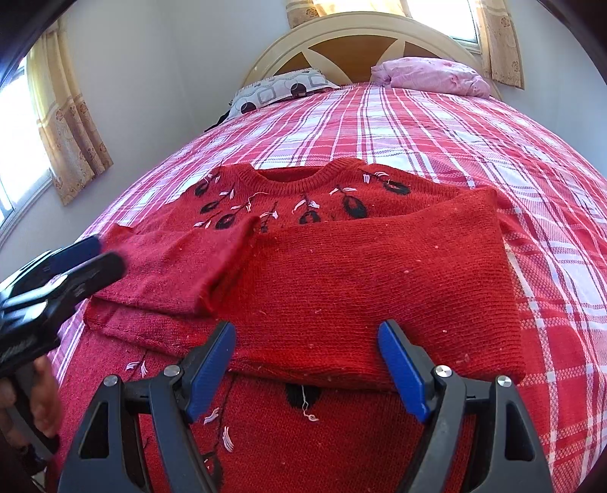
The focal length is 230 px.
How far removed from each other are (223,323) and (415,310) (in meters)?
0.098

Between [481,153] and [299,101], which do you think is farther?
[299,101]

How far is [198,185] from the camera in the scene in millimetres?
300

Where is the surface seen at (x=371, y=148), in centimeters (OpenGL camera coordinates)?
(9.4, 15.9, -29.6)

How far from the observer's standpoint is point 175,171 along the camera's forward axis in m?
0.510

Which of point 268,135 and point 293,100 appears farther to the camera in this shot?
point 293,100

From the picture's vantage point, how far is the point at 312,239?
17.5 cm

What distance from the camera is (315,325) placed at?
0.129m

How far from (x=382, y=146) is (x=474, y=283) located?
10.00 inches

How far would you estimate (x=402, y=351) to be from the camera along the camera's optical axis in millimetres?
83

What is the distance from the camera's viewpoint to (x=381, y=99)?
60.4 cm

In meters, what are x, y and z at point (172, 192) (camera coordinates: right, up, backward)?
(-0.247, 0.127, -0.371)

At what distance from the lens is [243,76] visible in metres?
1.237

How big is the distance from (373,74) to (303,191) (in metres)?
1.361

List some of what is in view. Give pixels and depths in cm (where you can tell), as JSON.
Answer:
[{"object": "bed", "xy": [436, 125], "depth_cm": 35.1}, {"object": "red sweater", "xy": [296, 197], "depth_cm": 23.1}, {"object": "patterned pillow", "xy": [280, 88], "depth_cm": 95.1}, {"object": "headboard", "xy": [356, 34]}, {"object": "pink pillow", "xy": [433, 77]}]

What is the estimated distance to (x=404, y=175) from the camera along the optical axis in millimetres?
212

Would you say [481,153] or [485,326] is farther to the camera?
[481,153]

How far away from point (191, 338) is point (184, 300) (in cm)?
3.1
